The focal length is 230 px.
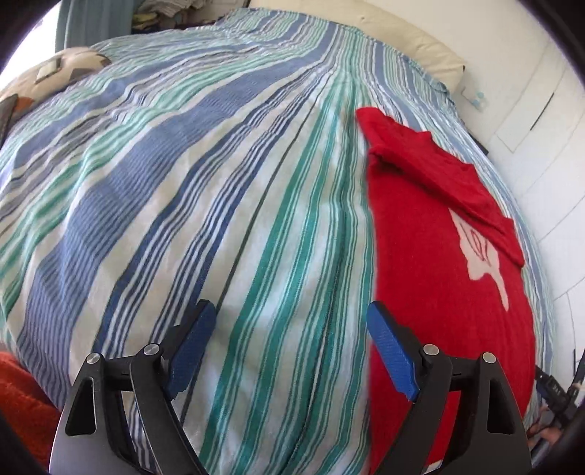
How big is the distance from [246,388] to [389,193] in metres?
0.196

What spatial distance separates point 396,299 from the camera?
0.134 m

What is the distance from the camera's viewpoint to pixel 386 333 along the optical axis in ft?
0.295

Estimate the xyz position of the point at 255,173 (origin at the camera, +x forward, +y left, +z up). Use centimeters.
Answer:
(16.2, 2.6, 5.1)

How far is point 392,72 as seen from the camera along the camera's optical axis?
0.854 meters

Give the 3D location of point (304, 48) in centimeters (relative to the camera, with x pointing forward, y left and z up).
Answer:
(69.4, -6.1, 81.5)

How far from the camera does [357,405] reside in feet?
0.318

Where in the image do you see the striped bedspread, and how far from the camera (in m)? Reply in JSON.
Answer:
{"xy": [219, 219], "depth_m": 0.133}

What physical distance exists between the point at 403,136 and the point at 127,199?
360 mm

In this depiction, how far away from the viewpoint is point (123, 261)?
0.328 ft

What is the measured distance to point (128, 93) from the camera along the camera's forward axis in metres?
0.199

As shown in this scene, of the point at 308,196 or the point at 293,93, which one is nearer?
the point at 308,196

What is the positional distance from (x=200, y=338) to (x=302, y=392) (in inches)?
2.26

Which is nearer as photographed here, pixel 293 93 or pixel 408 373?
pixel 408 373

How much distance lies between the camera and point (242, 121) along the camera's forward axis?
7.83 inches

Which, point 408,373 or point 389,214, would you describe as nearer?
point 408,373

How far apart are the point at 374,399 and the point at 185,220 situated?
155 millimetres

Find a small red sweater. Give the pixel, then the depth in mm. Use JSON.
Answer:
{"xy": [435, 256], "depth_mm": 164}

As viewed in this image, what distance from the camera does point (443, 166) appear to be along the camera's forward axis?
0.291 m

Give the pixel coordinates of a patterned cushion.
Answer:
(55, 73)
